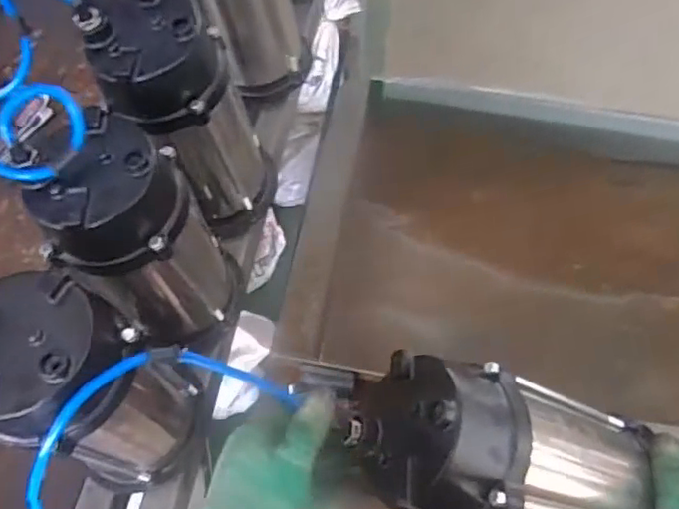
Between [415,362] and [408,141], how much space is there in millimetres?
493

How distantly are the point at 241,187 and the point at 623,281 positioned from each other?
575 mm

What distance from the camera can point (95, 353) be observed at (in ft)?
1.49

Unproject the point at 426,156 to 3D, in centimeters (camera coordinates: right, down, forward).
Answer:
(12.8, -14.3, 88.0)

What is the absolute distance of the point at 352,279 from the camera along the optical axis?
883 millimetres

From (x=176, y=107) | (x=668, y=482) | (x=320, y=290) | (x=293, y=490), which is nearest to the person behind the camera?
(x=293, y=490)

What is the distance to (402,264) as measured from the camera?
0.88 metres

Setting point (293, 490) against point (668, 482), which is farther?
point (668, 482)

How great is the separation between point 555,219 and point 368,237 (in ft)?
0.92

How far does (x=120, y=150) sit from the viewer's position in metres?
0.49

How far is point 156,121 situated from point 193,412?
0.969ft

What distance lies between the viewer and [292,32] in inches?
30.61

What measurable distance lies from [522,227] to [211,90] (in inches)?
20.88

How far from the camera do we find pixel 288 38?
773mm

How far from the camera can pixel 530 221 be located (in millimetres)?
895

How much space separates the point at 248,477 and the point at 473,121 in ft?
2.12

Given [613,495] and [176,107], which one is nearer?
[613,495]

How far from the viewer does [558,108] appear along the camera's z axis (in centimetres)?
85.6

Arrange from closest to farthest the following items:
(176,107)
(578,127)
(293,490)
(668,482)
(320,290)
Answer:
(293,490)
(668,482)
(176,107)
(320,290)
(578,127)

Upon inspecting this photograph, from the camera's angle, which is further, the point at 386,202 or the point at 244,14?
the point at 386,202

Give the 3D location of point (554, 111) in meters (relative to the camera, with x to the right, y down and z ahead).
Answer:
(0.307, -0.204, 0.856)

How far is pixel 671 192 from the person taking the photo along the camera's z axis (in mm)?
838

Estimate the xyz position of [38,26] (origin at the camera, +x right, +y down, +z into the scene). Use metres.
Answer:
(-0.439, -0.332, 0.891)
